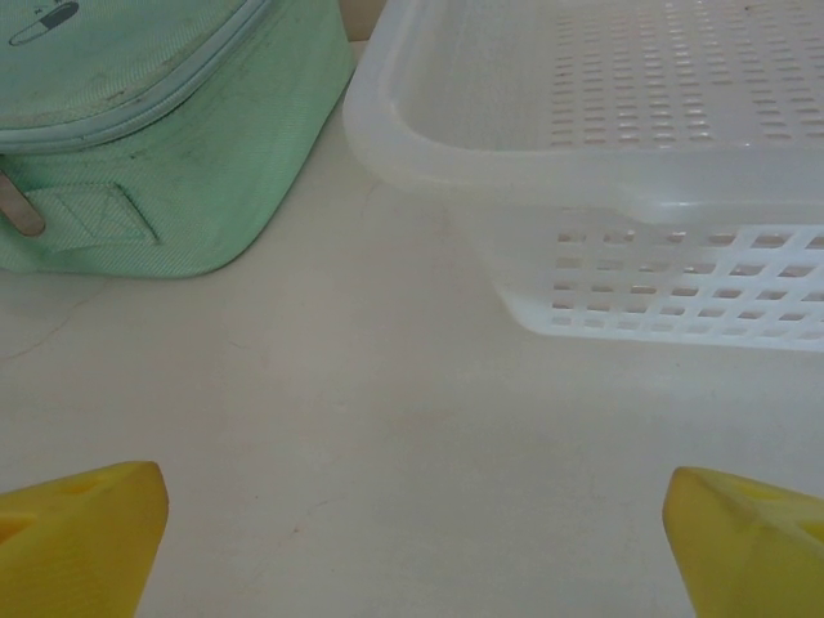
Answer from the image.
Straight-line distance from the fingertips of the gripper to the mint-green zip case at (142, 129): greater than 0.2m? nope
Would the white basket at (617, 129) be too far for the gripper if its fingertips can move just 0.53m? nope
